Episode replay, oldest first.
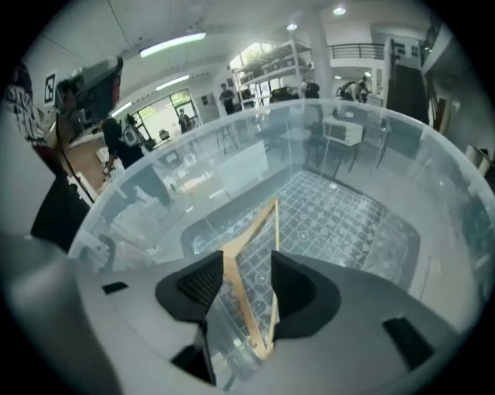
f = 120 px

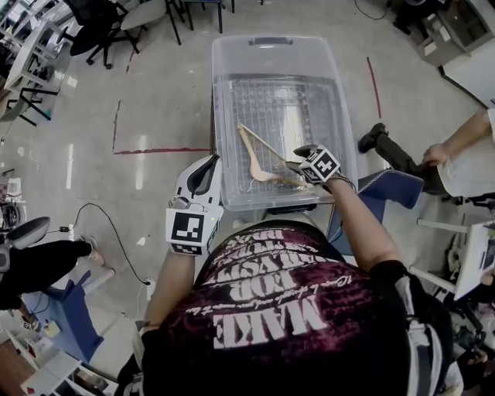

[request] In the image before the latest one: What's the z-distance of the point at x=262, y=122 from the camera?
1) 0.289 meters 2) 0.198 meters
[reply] 1) 0.289 meters
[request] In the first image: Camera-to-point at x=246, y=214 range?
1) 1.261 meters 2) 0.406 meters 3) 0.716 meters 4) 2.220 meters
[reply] 2) 0.406 meters
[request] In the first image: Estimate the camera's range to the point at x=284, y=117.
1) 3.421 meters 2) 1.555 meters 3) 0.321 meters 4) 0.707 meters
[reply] 3) 0.321 meters
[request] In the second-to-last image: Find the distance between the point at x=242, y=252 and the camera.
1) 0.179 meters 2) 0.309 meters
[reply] 2) 0.309 meters
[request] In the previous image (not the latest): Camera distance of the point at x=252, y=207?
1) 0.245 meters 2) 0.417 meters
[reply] 2) 0.417 meters
